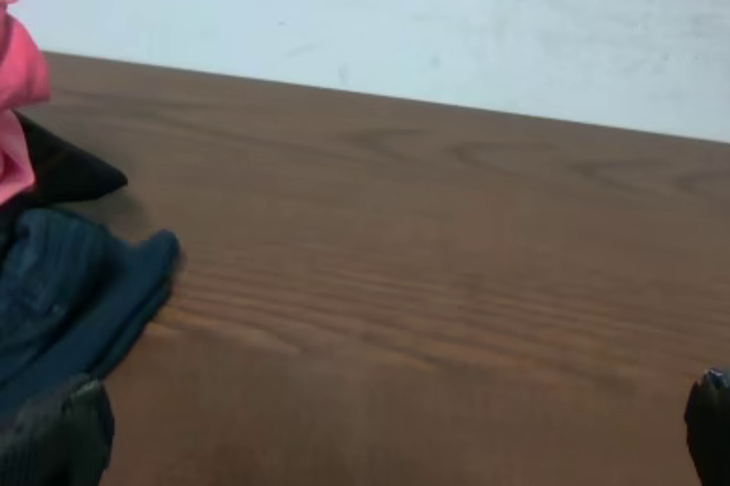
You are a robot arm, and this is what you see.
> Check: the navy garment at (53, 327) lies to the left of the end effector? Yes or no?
Yes
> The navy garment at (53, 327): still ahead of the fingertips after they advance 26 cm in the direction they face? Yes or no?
No
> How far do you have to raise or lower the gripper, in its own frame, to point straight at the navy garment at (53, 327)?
11.1 cm down
